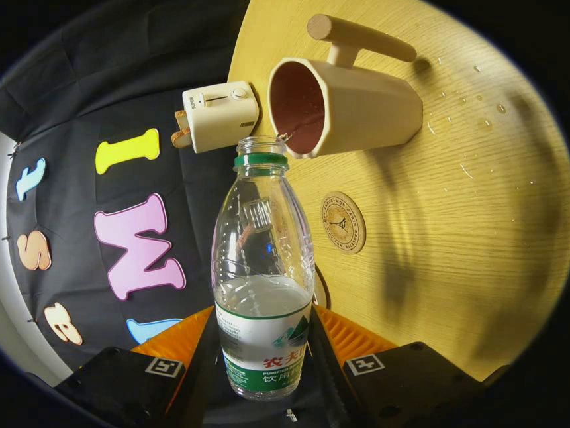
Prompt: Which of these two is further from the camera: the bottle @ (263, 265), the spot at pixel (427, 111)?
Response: The spot at pixel (427, 111).

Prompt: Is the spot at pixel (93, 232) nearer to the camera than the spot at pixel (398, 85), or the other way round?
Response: The spot at pixel (398, 85).

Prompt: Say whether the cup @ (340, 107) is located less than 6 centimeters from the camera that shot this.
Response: No.

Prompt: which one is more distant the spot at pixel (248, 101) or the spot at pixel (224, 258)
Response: The spot at pixel (248, 101).

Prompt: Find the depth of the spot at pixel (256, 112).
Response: 41.4 centimeters.

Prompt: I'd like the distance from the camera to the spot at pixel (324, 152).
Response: 11.7 centimeters.

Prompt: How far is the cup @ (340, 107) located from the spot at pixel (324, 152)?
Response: 3.2 centimeters.

